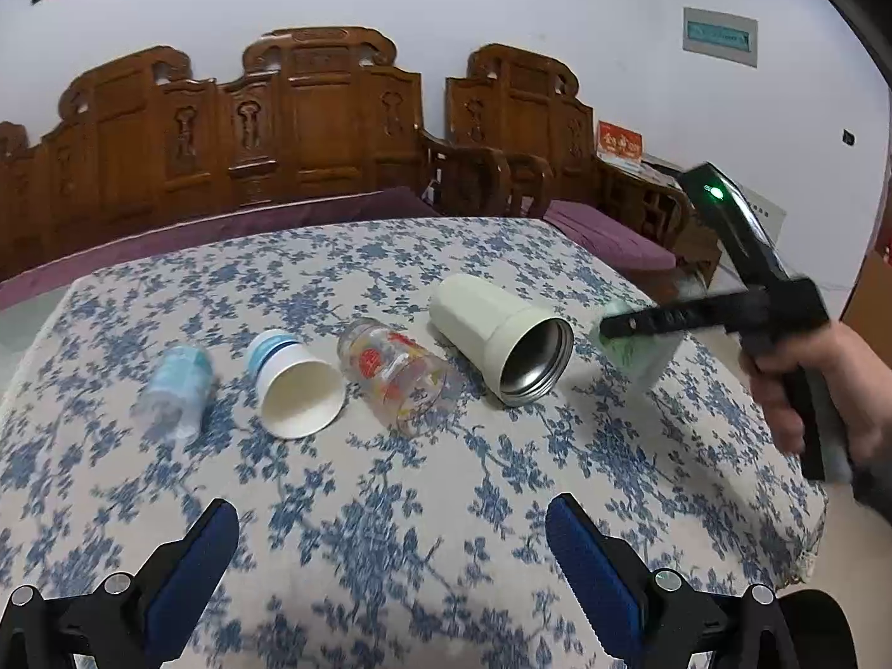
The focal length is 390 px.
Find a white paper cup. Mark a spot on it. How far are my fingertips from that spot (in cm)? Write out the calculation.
Where the fingertips would meet: at (392, 492), depth: about 13.1 cm
White paper cup: at (300, 393), depth: about 29.8 cm
Ahead = object depth - fingertip depth = 29.8 - 13.1 = 16.7 cm
Right of the fingertips: about -7.2 cm
Down from the fingertips: about -3.3 cm
Straight-line distance = sqrt(ahead^2 + right^2 + down^2) = sqrt(16.7^2 + (-7.2)^2 + (-3.3)^2) = 18.5 cm
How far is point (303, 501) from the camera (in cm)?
26.9
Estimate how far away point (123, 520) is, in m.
0.239
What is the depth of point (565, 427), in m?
0.333
